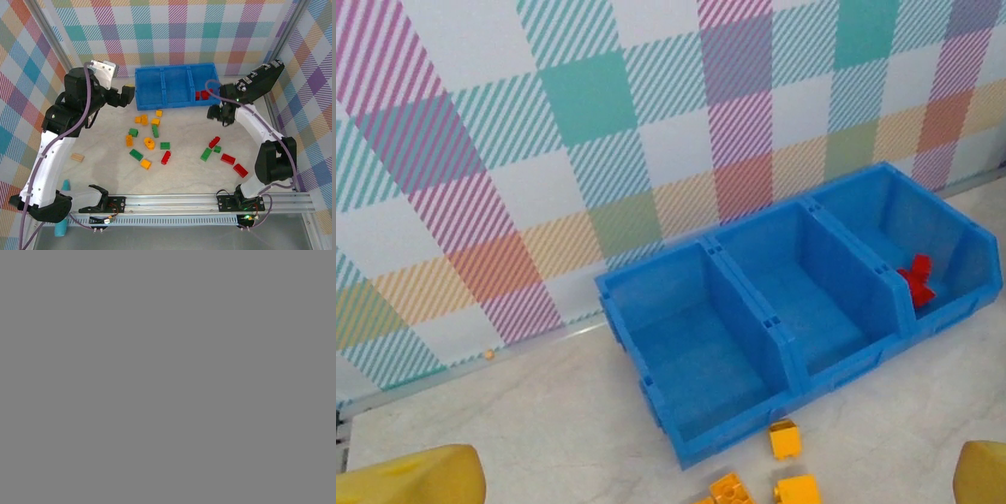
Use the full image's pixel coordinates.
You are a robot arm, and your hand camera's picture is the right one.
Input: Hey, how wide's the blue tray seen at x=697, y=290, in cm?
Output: 24.9
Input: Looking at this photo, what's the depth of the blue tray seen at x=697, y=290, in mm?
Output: 665
